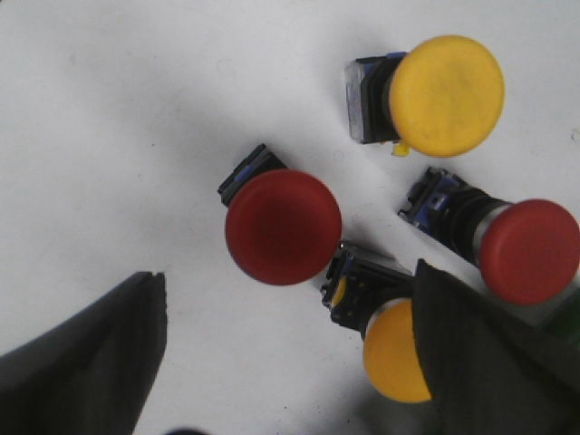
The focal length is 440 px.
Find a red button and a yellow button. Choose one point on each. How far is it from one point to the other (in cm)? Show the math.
Red button: pixel (530, 244), depth ≈ 15.7 cm
Yellow button: pixel (446, 95), depth ≈ 14.2 cm
Gap across the image ≈ 6.0 cm
Depth gap = 15.7 - 14.2 = 1.5 cm
Distance = √(gap across the image² + depth gap²) = √(6.0² + 1.5²) = 6.2 cm
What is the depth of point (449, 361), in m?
0.099
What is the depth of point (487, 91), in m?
0.144
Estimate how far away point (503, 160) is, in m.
0.231
